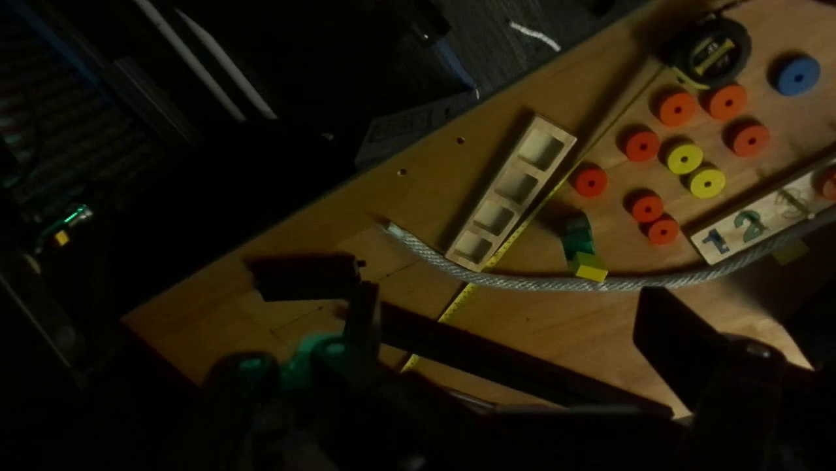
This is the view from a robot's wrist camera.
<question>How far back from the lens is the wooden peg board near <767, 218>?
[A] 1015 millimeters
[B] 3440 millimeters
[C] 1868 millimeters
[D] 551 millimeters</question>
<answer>[D]</answer>
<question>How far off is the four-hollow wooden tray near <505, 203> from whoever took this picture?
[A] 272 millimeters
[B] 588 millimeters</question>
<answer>[B]</answer>
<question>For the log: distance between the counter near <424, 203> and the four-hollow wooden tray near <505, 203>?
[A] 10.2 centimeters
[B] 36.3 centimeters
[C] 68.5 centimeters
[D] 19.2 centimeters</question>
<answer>[A]</answer>
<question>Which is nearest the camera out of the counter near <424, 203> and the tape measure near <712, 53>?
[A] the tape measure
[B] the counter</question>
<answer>[A]</answer>
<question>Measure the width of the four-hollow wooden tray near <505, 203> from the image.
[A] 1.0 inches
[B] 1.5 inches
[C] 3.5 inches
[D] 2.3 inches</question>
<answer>[D]</answer>
